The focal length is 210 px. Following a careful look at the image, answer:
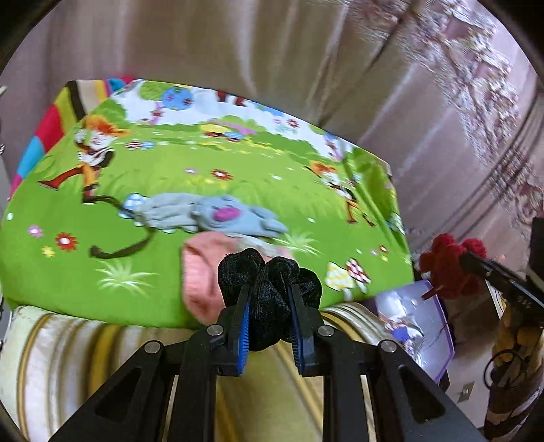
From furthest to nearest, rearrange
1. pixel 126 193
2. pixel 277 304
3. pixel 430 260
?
pixel 126 193 > pixel 430 260 > pixel 277 304

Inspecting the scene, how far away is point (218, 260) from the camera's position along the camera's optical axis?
9.10 inches

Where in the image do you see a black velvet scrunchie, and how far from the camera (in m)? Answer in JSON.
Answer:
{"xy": [268, 289], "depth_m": 0.110}

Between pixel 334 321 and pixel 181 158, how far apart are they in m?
0.372

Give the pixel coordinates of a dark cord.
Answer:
[129,244]

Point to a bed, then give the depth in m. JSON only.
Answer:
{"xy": [210, 163], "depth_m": 0.386}

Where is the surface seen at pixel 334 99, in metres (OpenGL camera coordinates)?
(0.229, 0.468, -0.589)

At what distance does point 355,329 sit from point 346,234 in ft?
0.809

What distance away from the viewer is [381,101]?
1.784 feet

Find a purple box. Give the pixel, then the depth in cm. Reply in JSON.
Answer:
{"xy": [418, 326], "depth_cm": 40.4}

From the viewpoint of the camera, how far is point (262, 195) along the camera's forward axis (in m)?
0.382

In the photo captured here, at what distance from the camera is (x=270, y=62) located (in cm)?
45.2

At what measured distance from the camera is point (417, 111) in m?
0.524

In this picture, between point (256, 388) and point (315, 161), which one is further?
point (315, 161)

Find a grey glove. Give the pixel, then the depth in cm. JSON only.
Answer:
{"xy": [204, 216], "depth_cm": 25.4}

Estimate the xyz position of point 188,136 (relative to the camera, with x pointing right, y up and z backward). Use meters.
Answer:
(-0.185, 0.228, -0.422)

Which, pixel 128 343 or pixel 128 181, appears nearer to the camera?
pixel 128 343

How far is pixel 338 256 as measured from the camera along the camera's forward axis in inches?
14.23

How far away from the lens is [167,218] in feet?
0.827

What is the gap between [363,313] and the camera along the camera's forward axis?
0.821ft

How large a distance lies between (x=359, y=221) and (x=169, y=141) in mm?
476

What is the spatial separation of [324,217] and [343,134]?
0.489 meters
